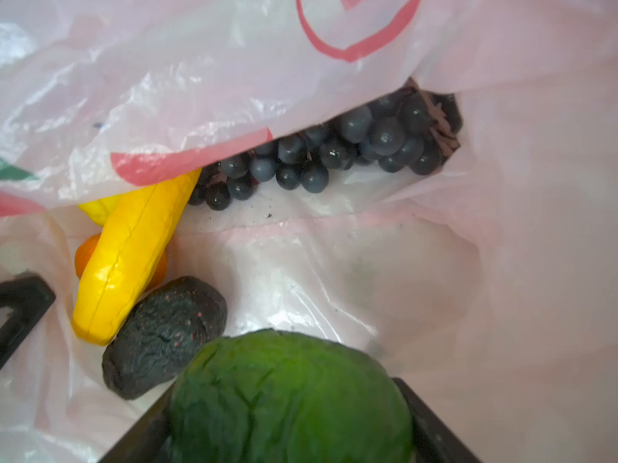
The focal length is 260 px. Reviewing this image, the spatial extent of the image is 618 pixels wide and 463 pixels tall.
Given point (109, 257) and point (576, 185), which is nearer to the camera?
point (576, 185)

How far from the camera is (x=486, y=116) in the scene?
0.315 feet

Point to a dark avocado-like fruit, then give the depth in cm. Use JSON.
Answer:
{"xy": [164, 336], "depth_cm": 13.7}

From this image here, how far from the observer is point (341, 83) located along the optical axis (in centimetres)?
9.3

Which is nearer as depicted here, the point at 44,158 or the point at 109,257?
the point at 44,158

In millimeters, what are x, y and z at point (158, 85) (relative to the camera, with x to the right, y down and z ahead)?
(-50, -45, 85)

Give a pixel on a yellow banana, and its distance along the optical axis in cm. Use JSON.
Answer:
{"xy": [129, 261], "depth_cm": 12.6}

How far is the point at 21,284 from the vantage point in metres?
0.114

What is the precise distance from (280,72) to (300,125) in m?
0.019

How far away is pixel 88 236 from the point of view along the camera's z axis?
162 mm

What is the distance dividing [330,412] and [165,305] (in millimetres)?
118

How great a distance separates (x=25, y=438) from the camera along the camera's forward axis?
10.7cm

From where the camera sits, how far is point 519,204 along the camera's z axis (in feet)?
0.291

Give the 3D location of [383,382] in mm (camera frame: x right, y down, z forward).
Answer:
(20, 38, 70)

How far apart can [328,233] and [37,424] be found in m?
0.181

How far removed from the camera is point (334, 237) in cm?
18.5

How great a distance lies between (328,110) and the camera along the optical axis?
10.0 centimetres

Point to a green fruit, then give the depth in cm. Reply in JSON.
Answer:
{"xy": [289, 396], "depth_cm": 6.0}

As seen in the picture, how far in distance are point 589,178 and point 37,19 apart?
16.2cm

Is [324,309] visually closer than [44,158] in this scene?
No
